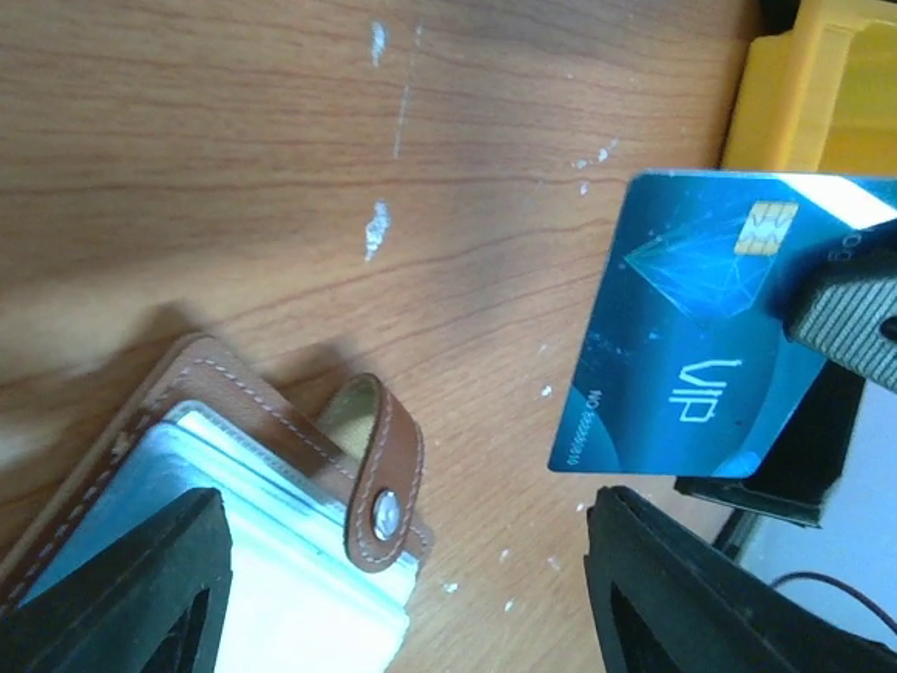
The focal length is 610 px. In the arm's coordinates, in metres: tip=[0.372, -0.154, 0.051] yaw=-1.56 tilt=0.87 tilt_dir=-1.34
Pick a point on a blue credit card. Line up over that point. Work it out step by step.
Blue credit card: pixel (689, 383)
Where the gripper would land: (286, 461)
Error right in the image ~ 0.073 m
Error up in the image ~ 0.006 m
Image right, in the arm's axes = (cos(yaw), sin(yaw)) = (cos(-1.56), sin(-1.56)) = (0.011, -1.000)
Image up, in the arm's axes = (-sin(yaw), cos(yaw)) = (1.000, 0.011)
Move = error right * image right + error up * image up = 0.073 * (0.011, -1.000) + 0.006 * (1.000, 0.011) = (0.007, -0.073) m
Goal = tip + move = (0.372, -0.154) + (0.007, -0.073) = (0.379, -0.227) m
Length of the move = sqrt(0.007**2 + (-0.073)**2) = 0.073 m
Already lined up (within 0.02 m)? 0.073 >= 0.02, so no
